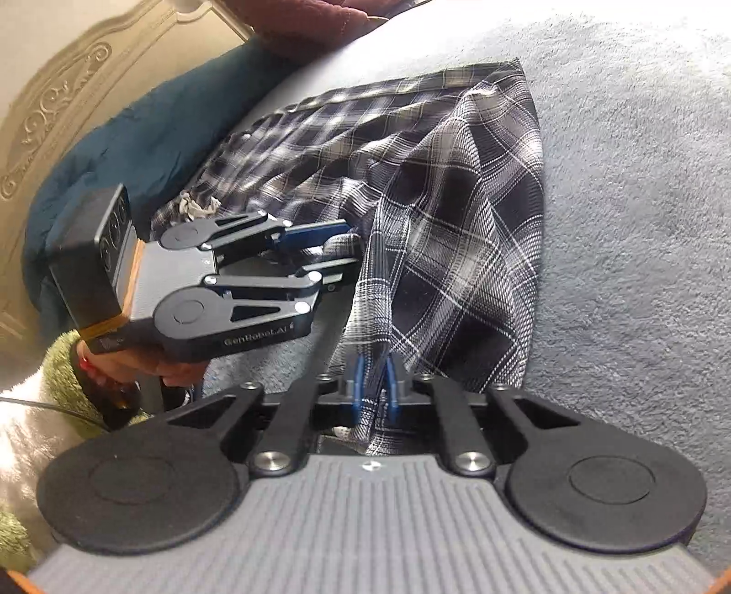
If I drew a straight line from the surface at (434, 575) to the surface at (542, 525), how long would it be (millimetres)? Reply in plain English. -> 20 mm or so.
From this vantage point, how far off is the surface at (130, 177) (millimetres)? Reply in plain English. -> It's about 630 mm away.
Pick the farther one: the surface at (448, 430) or the surface at (434, 575). Reply in plain English. -> The surface at (448, 430) is more distant.
What's the camera's distance to the surface at (516, 400) (millimetres)? Reply in plain English. -> The camera is 89 mm from the surface at (516, 400).
